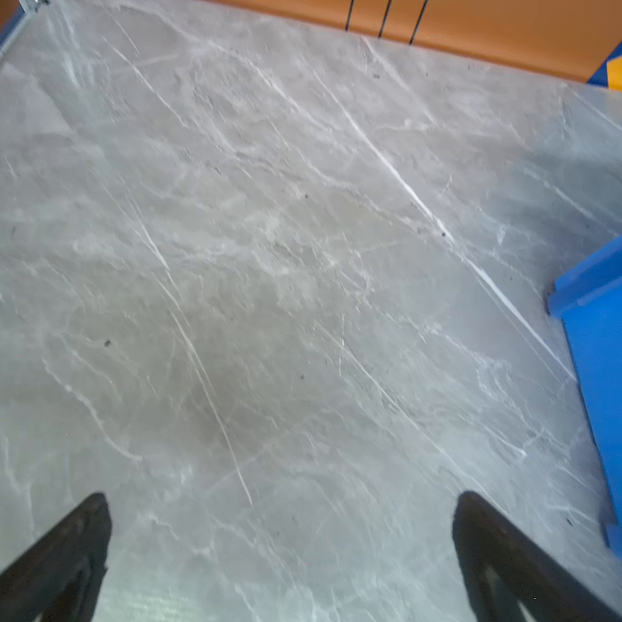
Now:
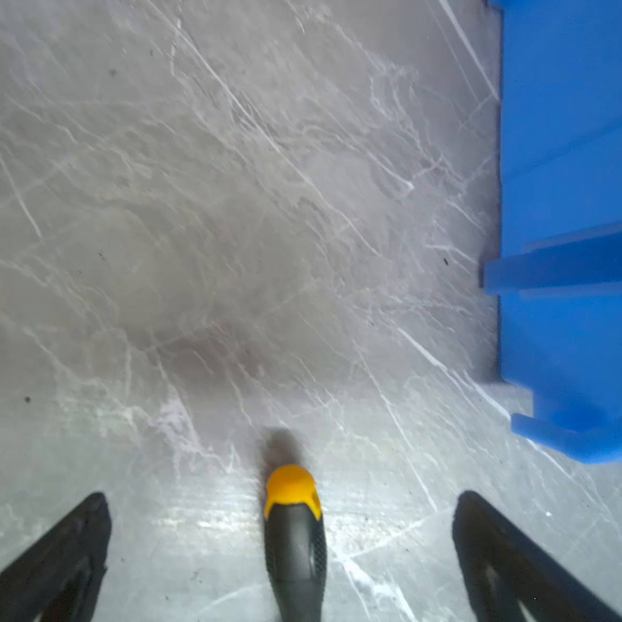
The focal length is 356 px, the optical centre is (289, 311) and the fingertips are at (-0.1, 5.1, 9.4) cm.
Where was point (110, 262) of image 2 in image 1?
[300, 524]
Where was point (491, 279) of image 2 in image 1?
[619, 544]
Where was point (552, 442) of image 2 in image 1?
out of view
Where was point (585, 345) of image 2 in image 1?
out of view
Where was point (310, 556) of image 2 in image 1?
out of view
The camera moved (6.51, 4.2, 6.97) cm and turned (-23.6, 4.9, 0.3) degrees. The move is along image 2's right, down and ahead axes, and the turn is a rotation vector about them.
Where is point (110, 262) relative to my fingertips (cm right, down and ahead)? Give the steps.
Match in image 1: (300, 524)
Lens distortion: small
Corrected for the turn = (300, 524) rotated by (23.6, -4.9, -0.3) degrees = (270, 357)
Disparity in x = 270 − 110 = 160 px
Pixels from centre = 270 − 289 = -19 px
Depth = (focal length × move right − pixels from centre × move ahead) / disparity = (356 × 6.51 − (-19) × 6.97) / 160 = (2317.56 − (-132.43)) / 160 = 2449.99 / 160 = 15.3 cm
Right of the camera = (x − centre x) × depth / focal length = (110 − 289) × 15.3 / 356 = -7.7 cm
Down from the camera = (y − centre y) × depth / focal length = (262 − 311) × 15.3 / 356 = -2.1 cm
From the fingertips = (right, down, depth) − fingertips = (-7.7, -2.1, 15.3) − (-0.1, 5.1, 9.4) = (-7.6, -7.2, 5.9) cm
Between the fingers? no
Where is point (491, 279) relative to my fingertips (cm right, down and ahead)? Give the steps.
Match in image 1: (619, 544)
Lens distortion: small, but non-square pixels can throw off triangulation
Estimated depth ≈ 17.2 cm
Right of the camera ≈ 9.8 cm
Down from the camera ≈ -1.4 cm
From the fingertips = (right, down, depth) − fingertips = (9.8, -1.4, 17.2) − (-0.1, 5.1, 9.4) = (9.9, -6.5, 7.8) cm
Between the fingers? no
